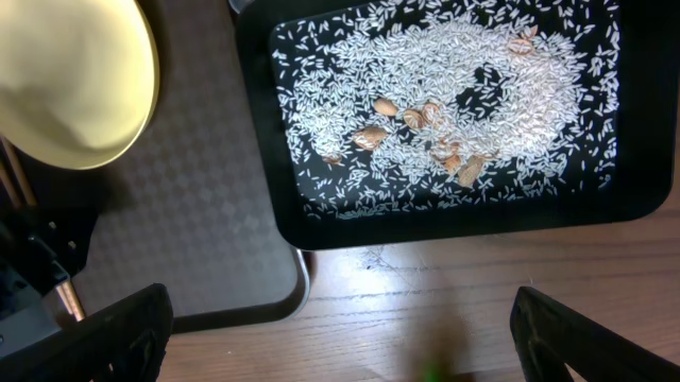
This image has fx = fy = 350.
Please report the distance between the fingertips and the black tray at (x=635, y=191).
27.1 centimeters
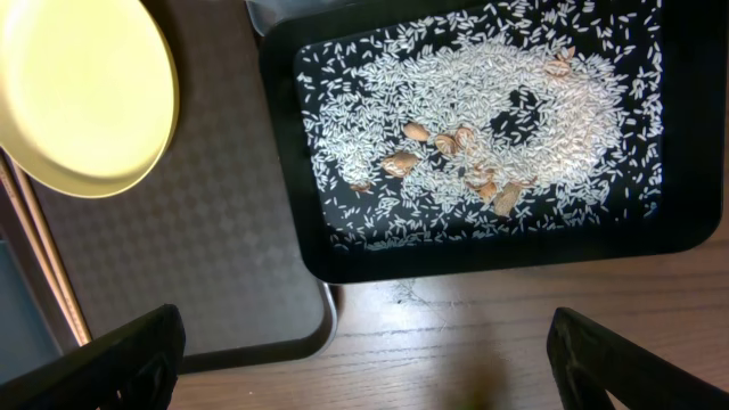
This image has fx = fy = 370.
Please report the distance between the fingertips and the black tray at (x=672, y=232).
26.7 centimeters
